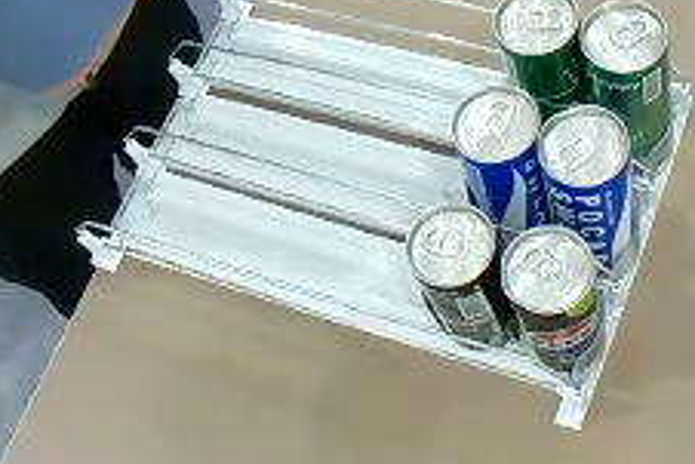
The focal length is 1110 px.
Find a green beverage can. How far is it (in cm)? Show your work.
Pixel: (625, 41)
Edge pixels: (588, 81), (668, 81)
Apparent span = 668 - 588 = 80 px
Physical span ≈ 4.8 cm
Depth = focal length × physical span / apparent span = 1110 × 4.8 / 80 = 66.6 cm
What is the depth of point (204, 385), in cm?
74.7
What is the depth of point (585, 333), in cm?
62.9
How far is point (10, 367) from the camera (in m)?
1.81
